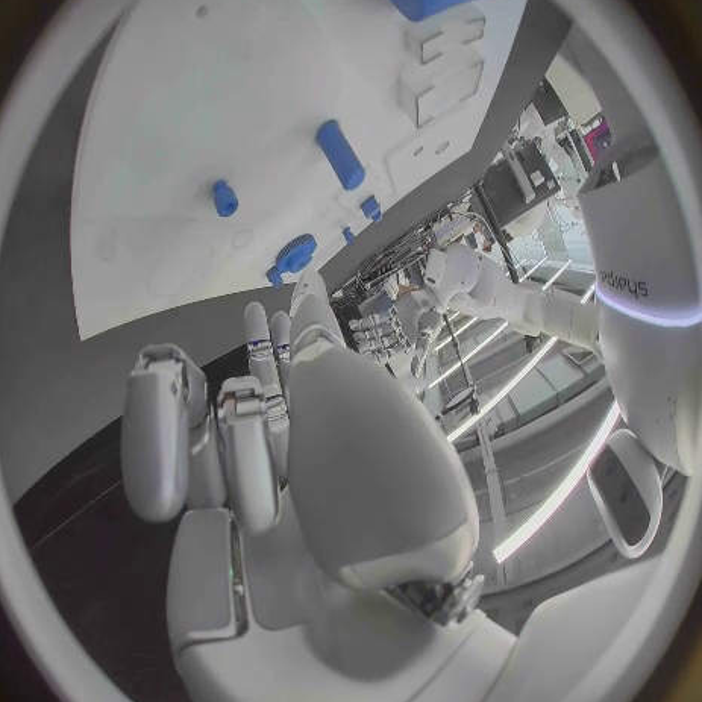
Need depth of point (x=463, y=153) from the camera. I need it in millimeters.

about 259 mm

Give me the range from the camera to point (x=310, y=166). I need it in millimeters.

about 139 mm

What's the depth to point (x=229, y=150)? I need it in millimeters.

about 82 mm

Is point (x=299, y=231) further away from the camera than point (x=308, y=162)? Reply YES or NO.

YES

